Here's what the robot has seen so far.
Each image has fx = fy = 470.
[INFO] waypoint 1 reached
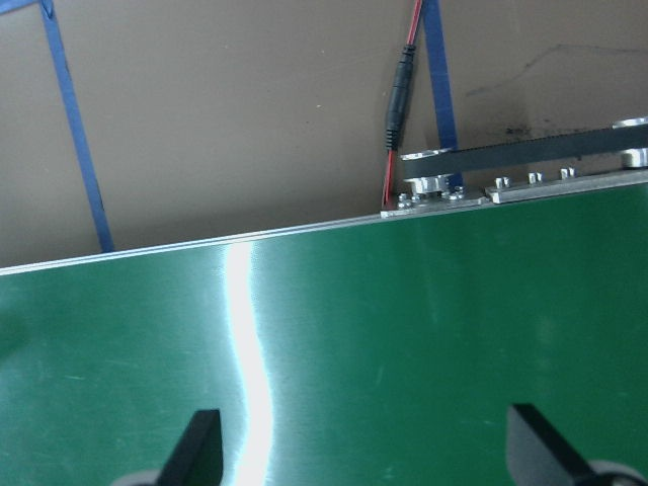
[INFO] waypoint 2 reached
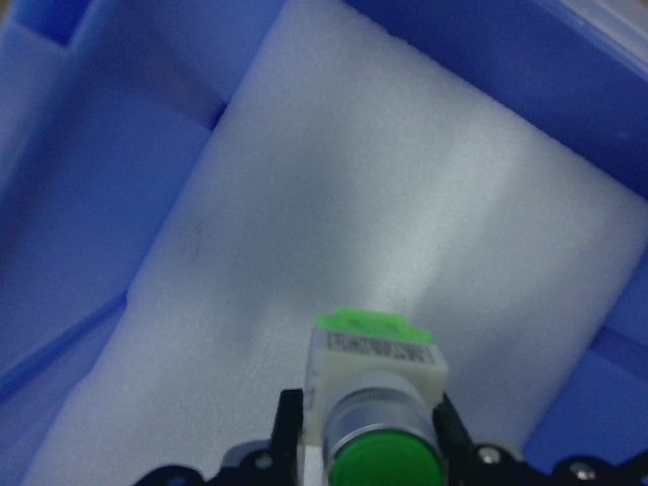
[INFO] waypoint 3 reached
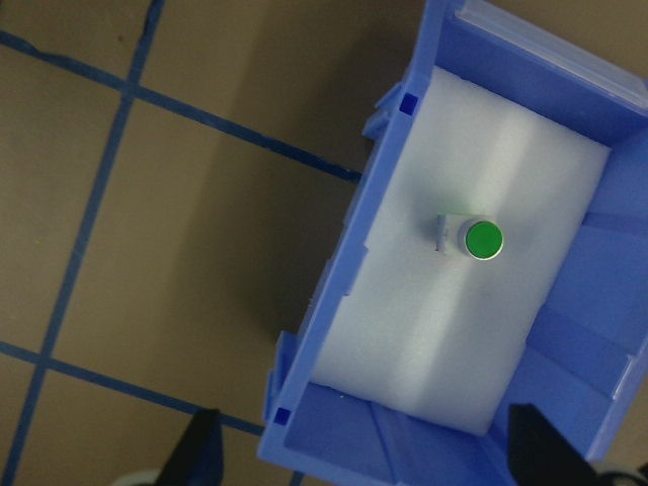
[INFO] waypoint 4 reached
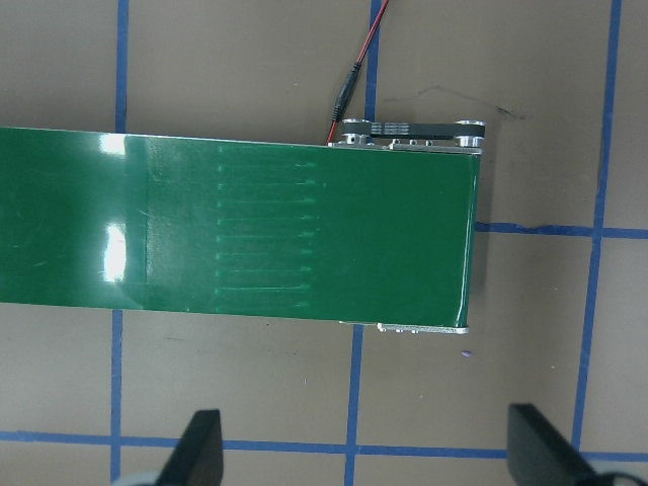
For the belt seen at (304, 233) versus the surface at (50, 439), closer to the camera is the belt seen at (304, 233).
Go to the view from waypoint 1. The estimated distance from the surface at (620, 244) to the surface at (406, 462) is 15 centimeters.
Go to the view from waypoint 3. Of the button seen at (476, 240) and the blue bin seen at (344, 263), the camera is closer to the blue bin.
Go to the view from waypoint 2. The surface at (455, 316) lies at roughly 22 centimeters from the camera.
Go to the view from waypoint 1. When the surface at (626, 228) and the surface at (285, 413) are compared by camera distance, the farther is the surface at (285, 413).
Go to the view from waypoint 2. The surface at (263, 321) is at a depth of 22 centimeters.
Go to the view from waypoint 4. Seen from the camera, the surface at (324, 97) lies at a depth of 46 centimeters.
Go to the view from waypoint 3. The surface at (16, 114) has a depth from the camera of 37 centimeters.
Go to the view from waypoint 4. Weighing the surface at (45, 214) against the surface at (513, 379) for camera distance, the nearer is the surface at (45, 214).
